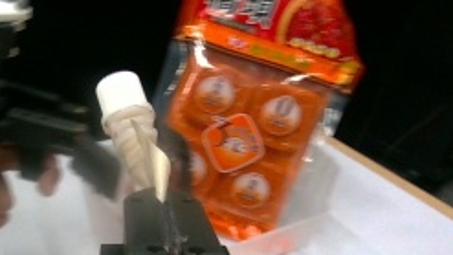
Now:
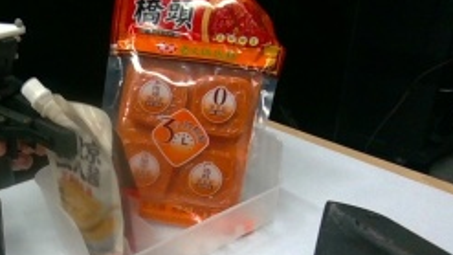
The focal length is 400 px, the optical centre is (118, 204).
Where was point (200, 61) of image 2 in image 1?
[271, 65]
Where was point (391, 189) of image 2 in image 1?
[432, 229]
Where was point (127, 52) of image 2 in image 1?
[193, 40]
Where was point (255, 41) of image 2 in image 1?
[335, 53]
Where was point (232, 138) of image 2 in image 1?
[287, 152]
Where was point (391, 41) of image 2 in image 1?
[438, 50]
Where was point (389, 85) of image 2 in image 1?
[424, 96]
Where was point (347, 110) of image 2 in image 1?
[374, 114]
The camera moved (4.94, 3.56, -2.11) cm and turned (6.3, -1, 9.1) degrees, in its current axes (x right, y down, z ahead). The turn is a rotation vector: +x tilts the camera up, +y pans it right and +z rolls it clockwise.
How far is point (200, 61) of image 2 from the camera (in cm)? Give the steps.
Same point in image 1: (271, 65)
Lens distortion: small
Without the rotation = (271, 65) rotated by (-6.3, 1, -9.1) degrees = (254, 90)
Parallax in x = 254 - 200 = 54 px
Pixels from centre = 254 - 118 = 136 px
Depth = (focal length * move right - pixels from centre * move ahead) / parallax = (400 * 4.94 - 136 * (-2.11)) / 54 = (1976 - (-286.96)) / 54 = 2262.96 / 54 = 41.9 cm
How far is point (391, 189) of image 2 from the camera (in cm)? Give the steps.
Same point in image 1: (432, 229)
Lens distortion: small
Without the rotation = (432, 229) rotated by (-6.3, 1, -9.1) degrees = (449, 222)
Parallax in x = 449 - 391 = 58 px
Pixels from centre = 449 - 118 = 331 px
Depth = (focal length * move right - pixels from centre * move ahead) / parallax = (400 * 4.94 - 331 * (-2.11)) / 58 = (1976 - (-698.41)) / 58 = 2674.41 / 58 = 46.1 cm
